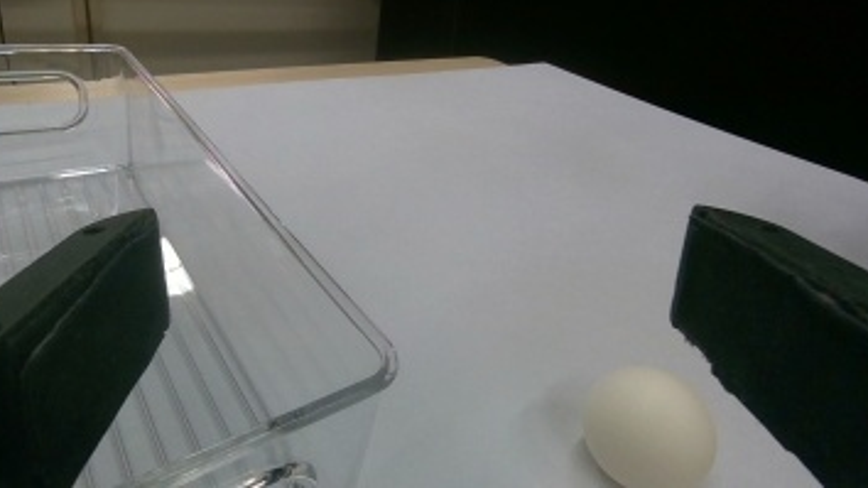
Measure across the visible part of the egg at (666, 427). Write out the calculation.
Real size ≈ 4.1 cm
Edge pixels: (584, 427), (714, 427)
Size in pixels = 714 − 584 = 130 px
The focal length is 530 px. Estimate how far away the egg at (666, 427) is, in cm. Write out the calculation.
Depth = focal length × real size ÷ size in pixels = 530 × 4.1 ÷ 130 = 16.7 cm
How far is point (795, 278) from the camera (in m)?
0.067
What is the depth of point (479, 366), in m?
0.223
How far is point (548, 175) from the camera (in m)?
0.404
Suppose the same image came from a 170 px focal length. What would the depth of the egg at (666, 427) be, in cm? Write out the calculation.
Depth = focal length × real size ÷ size in pixels = 170 × 4.1 ÷ 130 = 5.4 cm
